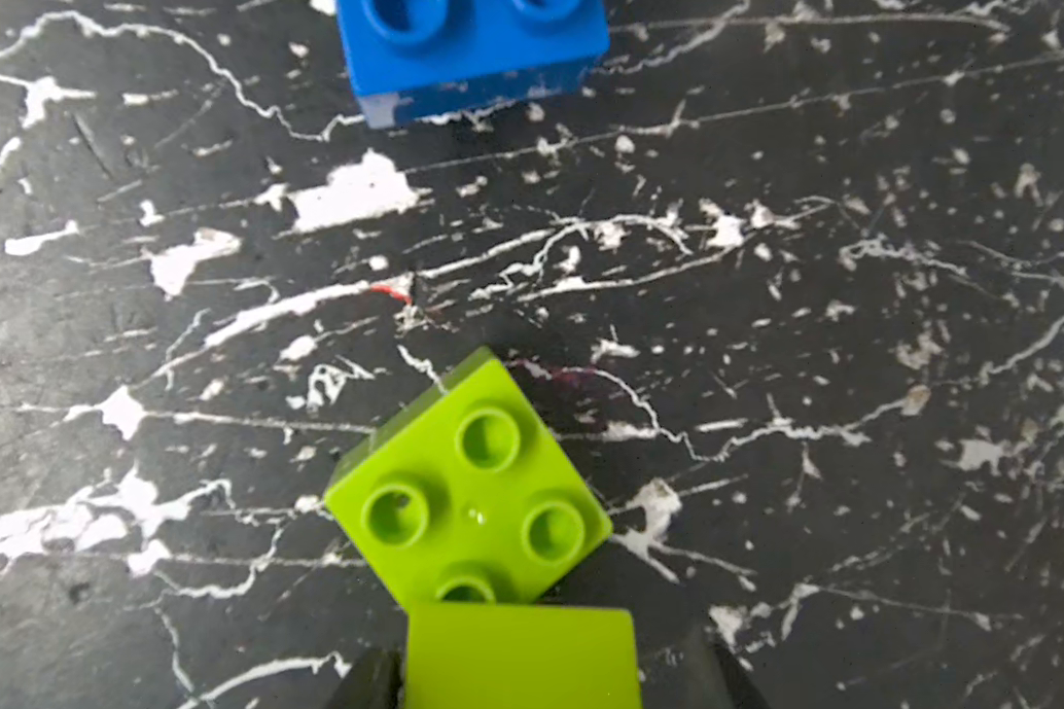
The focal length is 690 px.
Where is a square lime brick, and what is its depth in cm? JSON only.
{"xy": [464, 504], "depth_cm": 10.1}
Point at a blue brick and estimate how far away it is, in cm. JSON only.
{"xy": [470, 11], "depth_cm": 8.2}
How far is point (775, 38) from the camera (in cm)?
13.0
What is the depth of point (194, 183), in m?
0.114
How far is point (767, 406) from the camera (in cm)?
13.2
